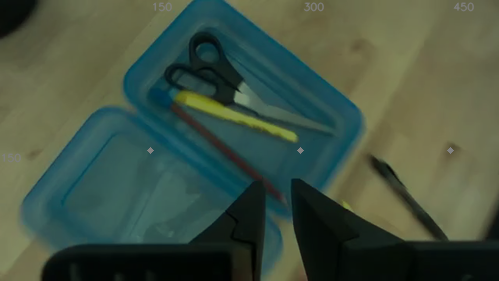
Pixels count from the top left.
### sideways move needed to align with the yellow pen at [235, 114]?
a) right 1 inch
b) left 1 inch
b

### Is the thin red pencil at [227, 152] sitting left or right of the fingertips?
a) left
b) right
a

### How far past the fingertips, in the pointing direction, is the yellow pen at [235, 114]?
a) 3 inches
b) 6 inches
b

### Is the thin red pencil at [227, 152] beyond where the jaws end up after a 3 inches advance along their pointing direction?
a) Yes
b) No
a

